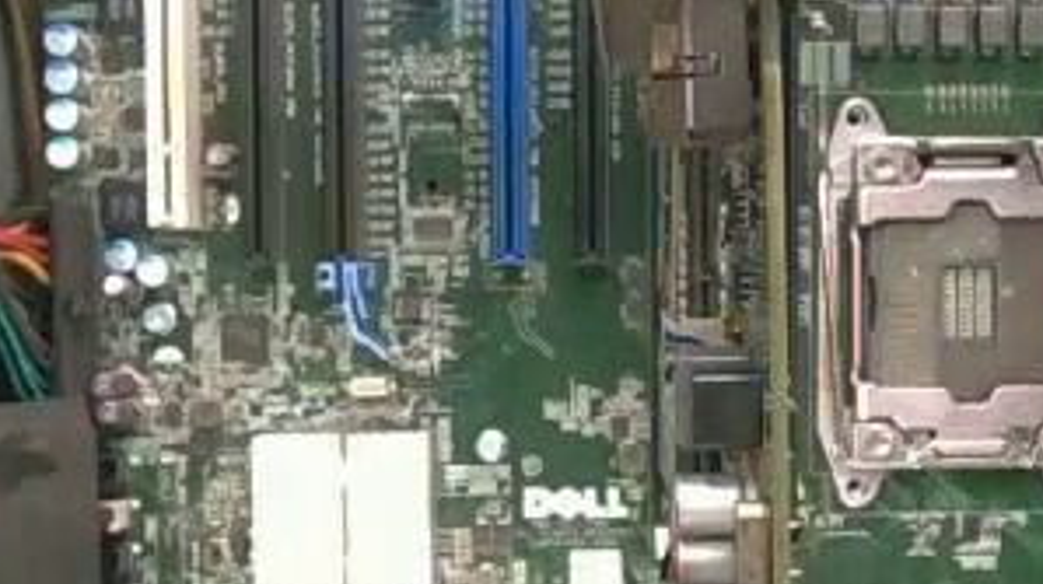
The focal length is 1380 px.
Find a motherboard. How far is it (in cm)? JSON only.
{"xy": [400, 253], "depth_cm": 34.6}
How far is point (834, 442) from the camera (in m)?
0.352
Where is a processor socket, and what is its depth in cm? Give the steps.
Location: (967, 246)
Edges: (961, 143), (966, 468)
Size in pixels = √((966 − 961)² + (468 − 143)²) = 325 px
True size ≈ 8.2 cm
Depth = focal length × true size ÷ size in pixels = 1380 × 8.2 ÷ 325 = 34.8 cm
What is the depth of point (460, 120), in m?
0.345
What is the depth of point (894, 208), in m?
0.344
